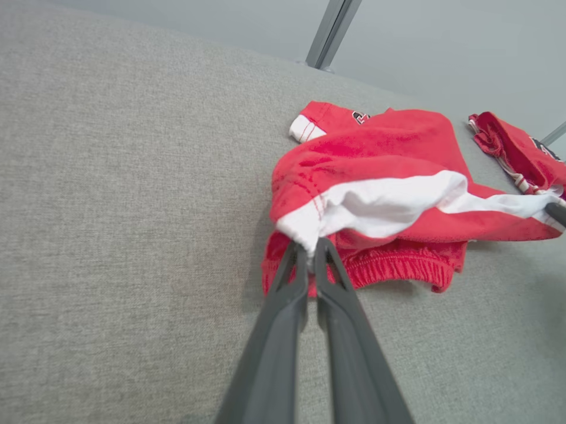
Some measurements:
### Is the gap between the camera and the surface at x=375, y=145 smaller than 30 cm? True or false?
true

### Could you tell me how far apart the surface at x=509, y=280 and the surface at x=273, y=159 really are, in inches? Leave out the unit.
10

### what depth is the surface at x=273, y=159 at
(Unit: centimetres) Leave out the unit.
23

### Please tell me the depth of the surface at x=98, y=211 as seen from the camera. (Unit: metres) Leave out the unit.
0.17

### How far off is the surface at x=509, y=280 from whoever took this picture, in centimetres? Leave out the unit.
25

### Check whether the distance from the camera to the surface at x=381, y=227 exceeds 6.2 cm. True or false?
true

